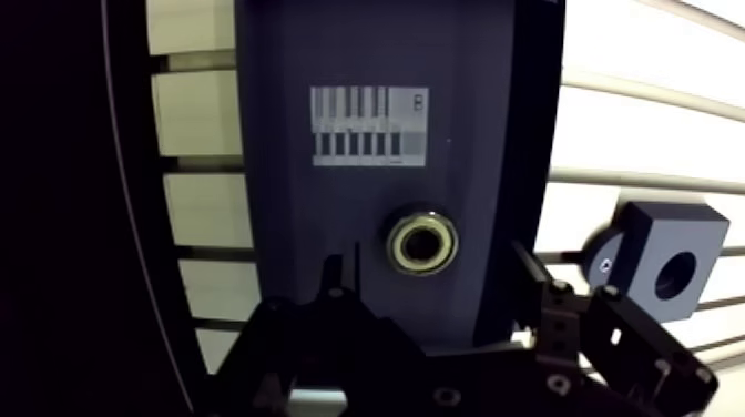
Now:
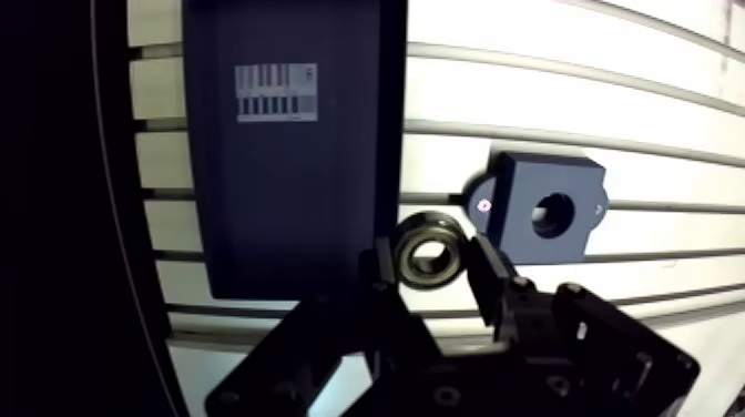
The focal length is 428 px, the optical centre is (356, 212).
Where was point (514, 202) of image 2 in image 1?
[643, 264]
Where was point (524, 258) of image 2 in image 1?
hidden
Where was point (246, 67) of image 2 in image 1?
[327, 88]
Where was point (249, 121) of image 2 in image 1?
[331, 165]
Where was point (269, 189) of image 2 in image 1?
[354, 252]
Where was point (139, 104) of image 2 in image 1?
[166, 136]
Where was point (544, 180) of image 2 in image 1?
[676, 238]
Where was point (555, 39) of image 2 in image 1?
[695, 68]
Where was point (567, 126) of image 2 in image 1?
[694, 171]
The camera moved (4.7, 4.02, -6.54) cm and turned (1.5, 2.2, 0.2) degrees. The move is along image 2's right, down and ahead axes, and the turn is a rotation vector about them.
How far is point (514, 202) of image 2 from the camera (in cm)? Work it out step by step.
Same point in image 1: (643, 264)
Lens distortion: too large to triangulate
Estimated depth: about 26.4 cm
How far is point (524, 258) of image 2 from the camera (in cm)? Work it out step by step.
Same point in image 1: hidden, so can't triangulate
Estimated depth: about 28.3 cm
